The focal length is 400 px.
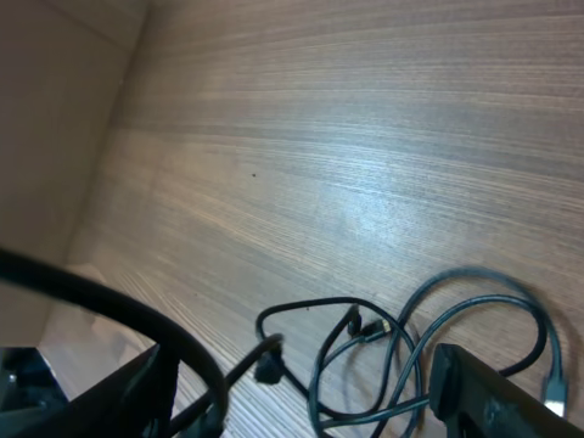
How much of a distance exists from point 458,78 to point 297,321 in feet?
0.970

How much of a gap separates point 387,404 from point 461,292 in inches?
4.76

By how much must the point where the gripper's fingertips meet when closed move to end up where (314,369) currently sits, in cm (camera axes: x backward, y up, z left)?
(-30.9, -12.0, -1.9)

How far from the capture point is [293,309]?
0.439 m

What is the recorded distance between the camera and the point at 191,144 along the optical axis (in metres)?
0.638

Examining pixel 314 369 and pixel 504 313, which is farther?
pixel 314 369

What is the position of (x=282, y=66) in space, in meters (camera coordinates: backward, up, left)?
(-0.533, 0.206, 0.012)

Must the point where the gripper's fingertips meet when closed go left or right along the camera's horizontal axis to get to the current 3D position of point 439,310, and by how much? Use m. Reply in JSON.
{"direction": "right", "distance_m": 0.124}

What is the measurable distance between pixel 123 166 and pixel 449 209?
644 millimetres

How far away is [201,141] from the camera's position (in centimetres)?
62.2

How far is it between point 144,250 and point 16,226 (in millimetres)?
314

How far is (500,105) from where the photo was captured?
334mm

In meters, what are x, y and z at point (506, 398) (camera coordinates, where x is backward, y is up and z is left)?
(-0.065, -0.030, -0.036)

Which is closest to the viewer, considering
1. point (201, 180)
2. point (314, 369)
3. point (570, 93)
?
point (570, 93)

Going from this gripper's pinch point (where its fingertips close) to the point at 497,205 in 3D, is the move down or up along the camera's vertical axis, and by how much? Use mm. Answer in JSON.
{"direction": "up", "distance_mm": 46}

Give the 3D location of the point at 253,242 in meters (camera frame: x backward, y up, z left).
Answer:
(-0.501, -0.030, 0.048)

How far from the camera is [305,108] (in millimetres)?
488

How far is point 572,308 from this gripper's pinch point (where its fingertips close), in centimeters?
26.9

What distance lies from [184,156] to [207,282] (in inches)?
8.68

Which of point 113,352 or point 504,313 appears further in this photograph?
point 113,352

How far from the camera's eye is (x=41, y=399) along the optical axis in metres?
1.929

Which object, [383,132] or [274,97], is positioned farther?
[274,97]

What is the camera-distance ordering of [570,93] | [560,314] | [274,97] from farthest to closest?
[274,97], [570,93], [560,314]

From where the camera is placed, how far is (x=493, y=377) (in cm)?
7.1

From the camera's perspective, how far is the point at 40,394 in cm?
190.8

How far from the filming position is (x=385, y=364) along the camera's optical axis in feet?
1.165

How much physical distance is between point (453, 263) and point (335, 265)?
4.87 inches
